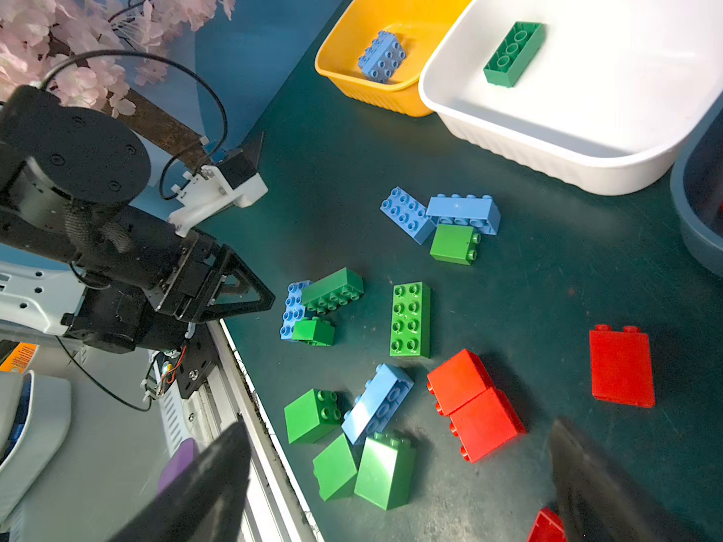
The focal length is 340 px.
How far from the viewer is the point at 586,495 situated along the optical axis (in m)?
0.076

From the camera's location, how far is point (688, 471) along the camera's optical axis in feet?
0.624

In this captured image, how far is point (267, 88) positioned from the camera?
2.274ft

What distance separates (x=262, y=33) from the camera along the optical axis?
2.097 ft

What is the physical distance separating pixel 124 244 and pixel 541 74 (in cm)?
41.0

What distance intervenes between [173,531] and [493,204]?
0.954ft

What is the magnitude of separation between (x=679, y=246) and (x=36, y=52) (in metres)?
0.683

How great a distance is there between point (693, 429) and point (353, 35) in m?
0.579

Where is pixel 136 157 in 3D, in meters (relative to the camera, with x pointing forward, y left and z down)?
(0.219, 0.138, -0.066)

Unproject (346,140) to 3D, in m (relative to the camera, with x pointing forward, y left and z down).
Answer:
(0.495, 0.020, -0.182)

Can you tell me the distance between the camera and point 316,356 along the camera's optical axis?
0.391 metres

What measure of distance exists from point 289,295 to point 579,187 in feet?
1.066

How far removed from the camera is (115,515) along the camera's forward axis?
0.506 m

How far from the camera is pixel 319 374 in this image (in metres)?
0.380

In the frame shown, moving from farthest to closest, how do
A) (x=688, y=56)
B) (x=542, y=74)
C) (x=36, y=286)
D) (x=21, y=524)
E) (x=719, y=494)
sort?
(x=21, y=524), (x=36, y=286), (x=542, y=74), (x=688, y=56), (x=719, y=494)

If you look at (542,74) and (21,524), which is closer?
(542,74)

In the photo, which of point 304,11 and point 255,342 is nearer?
point 255,342

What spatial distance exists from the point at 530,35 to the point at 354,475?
1.444 feet

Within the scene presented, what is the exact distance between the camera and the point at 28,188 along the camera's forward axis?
229 millimetres

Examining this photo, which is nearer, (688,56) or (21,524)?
(688,56)

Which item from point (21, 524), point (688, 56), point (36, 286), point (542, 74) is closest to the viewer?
point (688, 56)

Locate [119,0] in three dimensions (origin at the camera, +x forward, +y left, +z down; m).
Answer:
(0.499, 0.351, -0.370)

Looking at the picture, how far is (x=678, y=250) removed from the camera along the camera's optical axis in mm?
221
